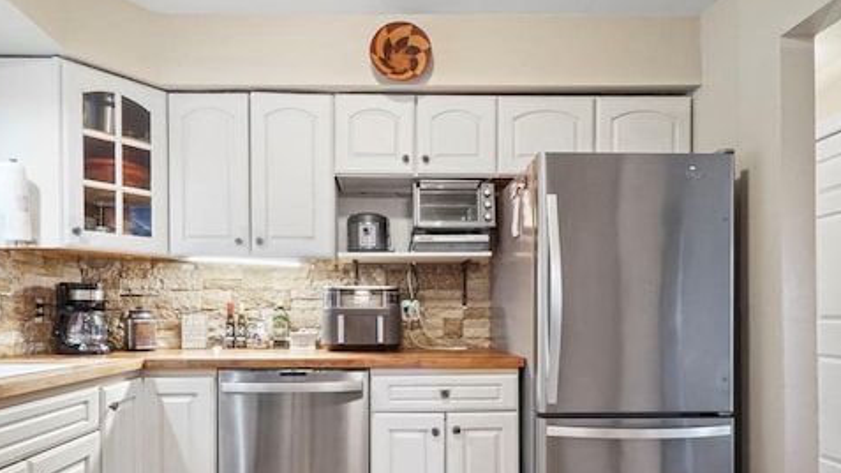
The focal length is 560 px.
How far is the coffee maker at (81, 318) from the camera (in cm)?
252.9
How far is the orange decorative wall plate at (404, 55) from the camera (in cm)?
257.2
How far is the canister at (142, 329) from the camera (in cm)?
270.6
